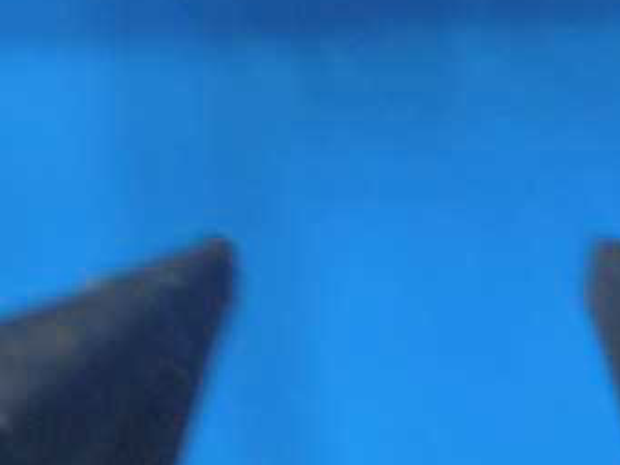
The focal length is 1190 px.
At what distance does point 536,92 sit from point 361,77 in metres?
0.034

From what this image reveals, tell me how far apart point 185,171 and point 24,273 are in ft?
0.128

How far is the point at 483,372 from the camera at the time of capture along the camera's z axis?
0.242 metres

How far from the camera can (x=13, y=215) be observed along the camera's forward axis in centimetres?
24.0

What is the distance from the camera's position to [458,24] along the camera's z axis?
0.744 feet

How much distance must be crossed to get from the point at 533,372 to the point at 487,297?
19 millimetres

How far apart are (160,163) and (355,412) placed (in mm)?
64

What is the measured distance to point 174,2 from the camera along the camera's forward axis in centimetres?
22.9

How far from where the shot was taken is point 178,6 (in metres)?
0.229

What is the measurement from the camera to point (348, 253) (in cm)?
23.8

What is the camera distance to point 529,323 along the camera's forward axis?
239mm

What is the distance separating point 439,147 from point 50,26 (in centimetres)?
7.8

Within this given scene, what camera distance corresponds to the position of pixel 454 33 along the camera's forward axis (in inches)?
8.94

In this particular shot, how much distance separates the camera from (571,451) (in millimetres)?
244

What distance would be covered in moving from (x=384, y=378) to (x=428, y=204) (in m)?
0.037

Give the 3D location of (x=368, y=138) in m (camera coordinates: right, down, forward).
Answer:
(0.011, -0.018, 0.233)

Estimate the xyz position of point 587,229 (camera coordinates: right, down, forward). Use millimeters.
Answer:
(55, -1, 234)

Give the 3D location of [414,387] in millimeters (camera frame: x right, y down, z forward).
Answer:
(21, 32, 244)
